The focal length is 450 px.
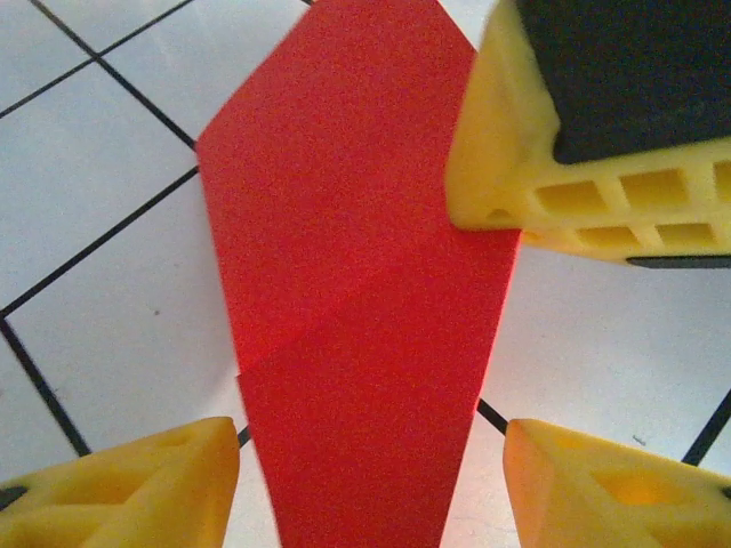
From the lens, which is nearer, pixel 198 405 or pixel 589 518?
pixel 589 518

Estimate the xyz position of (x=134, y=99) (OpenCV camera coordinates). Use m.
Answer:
(-0.109, -0.084, 0.213)

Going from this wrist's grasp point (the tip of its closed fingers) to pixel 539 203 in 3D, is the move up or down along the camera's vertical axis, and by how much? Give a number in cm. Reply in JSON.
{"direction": "up", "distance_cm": 4.6}

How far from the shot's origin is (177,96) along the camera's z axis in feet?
0.698

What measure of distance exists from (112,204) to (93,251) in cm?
2.2

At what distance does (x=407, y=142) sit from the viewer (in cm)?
11.4

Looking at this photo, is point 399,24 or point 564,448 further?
point 399,24

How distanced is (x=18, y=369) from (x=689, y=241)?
19.9cm

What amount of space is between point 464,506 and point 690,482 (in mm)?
76

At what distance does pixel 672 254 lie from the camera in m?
0.084

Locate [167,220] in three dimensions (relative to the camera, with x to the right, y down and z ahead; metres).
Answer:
(-0.079, -0.022, 0.181)

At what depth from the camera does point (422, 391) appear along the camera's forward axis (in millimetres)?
93

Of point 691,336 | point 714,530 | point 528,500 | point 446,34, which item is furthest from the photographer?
point 691,336

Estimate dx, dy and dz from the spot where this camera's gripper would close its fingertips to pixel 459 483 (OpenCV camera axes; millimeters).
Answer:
(27, 27, 40)

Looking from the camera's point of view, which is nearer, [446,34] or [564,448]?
[564,448]

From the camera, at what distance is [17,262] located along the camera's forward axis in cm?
17.8

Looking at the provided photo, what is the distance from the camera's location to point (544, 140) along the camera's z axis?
61 mm

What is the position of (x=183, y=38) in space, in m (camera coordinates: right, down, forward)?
(-0.093, -0.123, 0.231)

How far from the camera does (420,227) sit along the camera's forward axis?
104mm

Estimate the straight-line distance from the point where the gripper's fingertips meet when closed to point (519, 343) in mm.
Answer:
76

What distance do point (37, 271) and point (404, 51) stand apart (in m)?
0.160

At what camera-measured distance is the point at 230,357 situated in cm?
15.4

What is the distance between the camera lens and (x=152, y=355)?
0.157 m

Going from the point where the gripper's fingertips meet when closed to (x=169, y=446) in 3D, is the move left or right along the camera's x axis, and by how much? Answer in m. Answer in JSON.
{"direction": "left", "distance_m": 0.035}

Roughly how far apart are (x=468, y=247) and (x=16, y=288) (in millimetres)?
175

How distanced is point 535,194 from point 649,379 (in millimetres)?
103

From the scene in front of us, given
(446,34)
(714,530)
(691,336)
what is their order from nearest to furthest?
(714,530) < (446,34) < (691,336)
